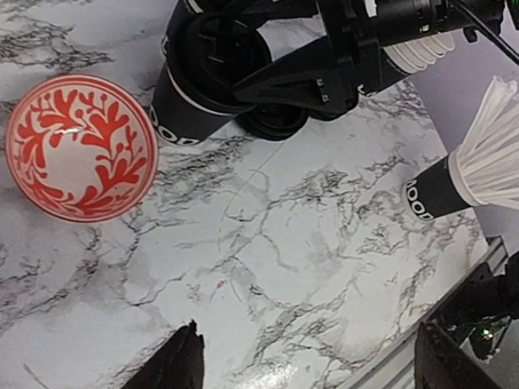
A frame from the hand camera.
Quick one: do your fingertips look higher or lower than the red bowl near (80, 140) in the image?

lower

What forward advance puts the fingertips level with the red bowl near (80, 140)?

8 inches

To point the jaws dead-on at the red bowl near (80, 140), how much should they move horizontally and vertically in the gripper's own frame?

7 inches left, 1 inch down

